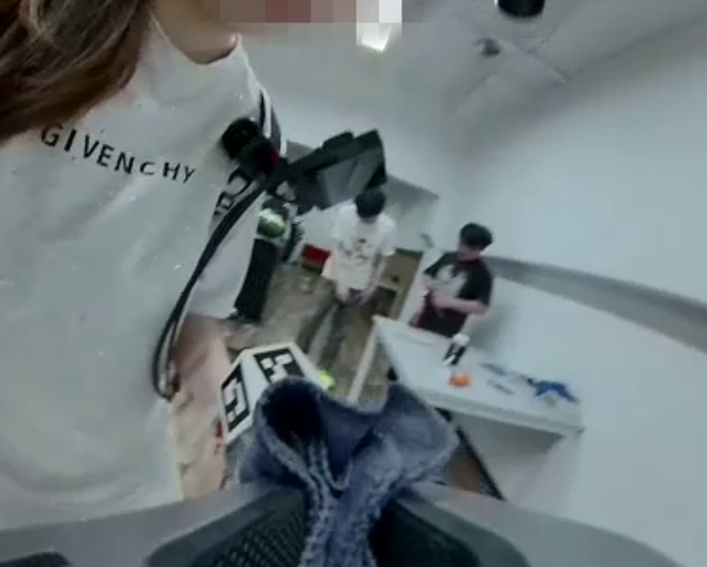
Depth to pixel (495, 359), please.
71.9 inches.
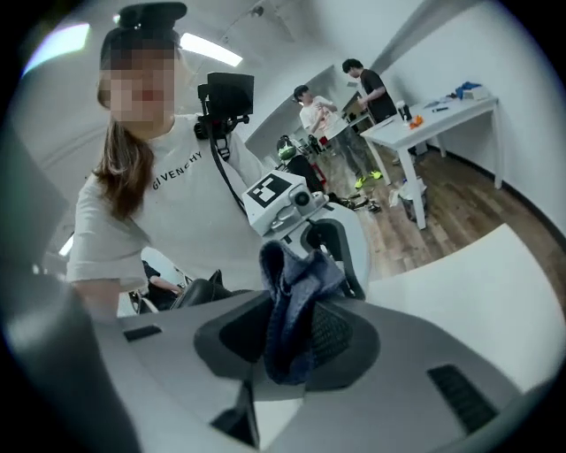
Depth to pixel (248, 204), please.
7.0 inches.
